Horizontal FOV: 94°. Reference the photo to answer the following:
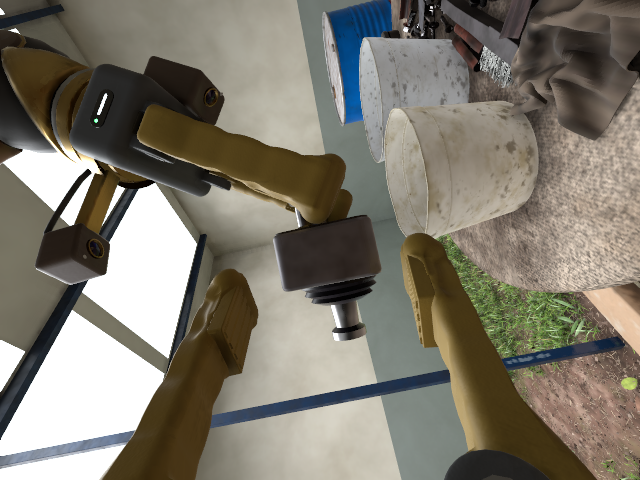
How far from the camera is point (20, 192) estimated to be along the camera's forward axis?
1.83 meters

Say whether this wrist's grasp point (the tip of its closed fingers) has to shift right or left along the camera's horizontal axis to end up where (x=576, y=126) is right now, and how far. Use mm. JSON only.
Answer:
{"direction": "right", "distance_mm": 177}

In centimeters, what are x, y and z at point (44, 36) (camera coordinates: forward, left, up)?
(226.7, 209.9, 155.0)

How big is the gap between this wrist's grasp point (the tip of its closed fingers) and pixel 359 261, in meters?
0.02

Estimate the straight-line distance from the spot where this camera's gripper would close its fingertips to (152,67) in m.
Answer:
0.16

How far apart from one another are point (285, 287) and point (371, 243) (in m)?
0.04

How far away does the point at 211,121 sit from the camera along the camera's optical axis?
0.633ft

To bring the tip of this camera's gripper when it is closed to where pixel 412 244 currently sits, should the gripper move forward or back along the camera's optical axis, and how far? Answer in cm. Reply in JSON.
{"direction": "back", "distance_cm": 1.8}

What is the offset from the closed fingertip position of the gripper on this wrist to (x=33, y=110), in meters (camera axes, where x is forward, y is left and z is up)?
(0.031, 0.161, 0.091)

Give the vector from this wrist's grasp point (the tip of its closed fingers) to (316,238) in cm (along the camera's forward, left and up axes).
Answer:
(-0.4, 0.4, 1.9)

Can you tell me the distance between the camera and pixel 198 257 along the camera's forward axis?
3879mm

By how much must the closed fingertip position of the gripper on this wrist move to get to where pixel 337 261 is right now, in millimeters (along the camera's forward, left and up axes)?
(-5, -5, 9)

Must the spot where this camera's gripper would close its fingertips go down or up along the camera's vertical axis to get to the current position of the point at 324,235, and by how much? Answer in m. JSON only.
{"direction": "up", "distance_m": 0.021}

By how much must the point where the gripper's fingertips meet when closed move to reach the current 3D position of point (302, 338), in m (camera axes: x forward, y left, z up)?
(3.202, 0.199, -1.086)

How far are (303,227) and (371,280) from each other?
5.1cm

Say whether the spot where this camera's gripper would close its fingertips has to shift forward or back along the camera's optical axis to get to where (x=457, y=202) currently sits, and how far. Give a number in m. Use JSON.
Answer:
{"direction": "forward", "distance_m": 0.135}

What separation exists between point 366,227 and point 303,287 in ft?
0.12

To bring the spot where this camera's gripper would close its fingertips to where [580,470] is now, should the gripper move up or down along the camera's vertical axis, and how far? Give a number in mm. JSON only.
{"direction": "down", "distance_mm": 18}

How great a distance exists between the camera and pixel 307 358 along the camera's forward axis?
124.64 inches

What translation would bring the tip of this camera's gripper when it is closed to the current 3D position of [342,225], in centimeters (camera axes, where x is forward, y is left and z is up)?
(-0.5, -0.7, 2.5)
